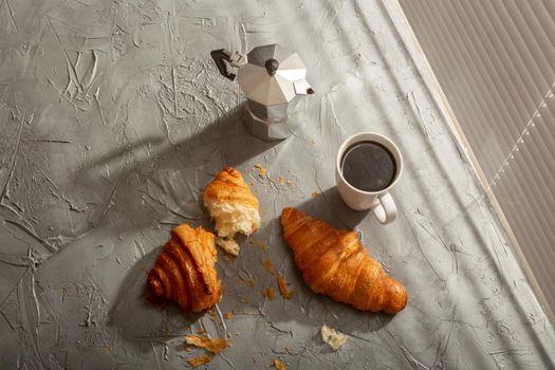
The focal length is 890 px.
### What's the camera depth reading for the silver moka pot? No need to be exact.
96 cm.

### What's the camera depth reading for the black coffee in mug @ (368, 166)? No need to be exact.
96 cm.

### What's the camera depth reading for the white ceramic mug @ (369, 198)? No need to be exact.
95 cm.

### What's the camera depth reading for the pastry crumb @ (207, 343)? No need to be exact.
95 cm.

